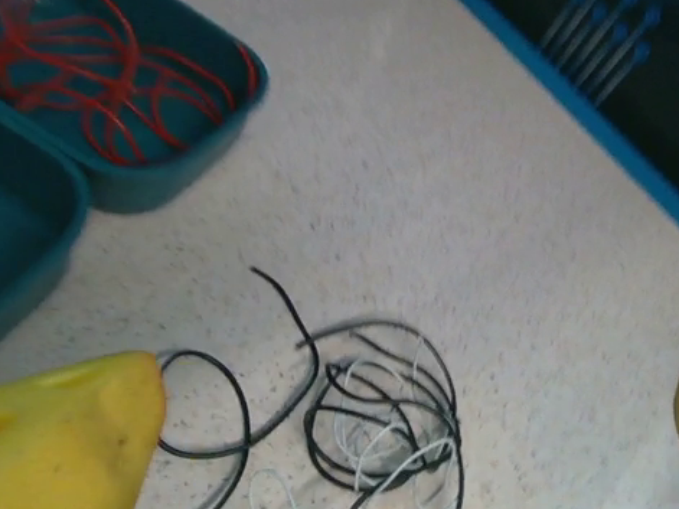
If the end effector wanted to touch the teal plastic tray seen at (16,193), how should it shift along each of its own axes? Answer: 247 mm left, 90 mm down and 229 mm forward
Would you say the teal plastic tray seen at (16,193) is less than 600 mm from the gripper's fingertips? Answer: yes
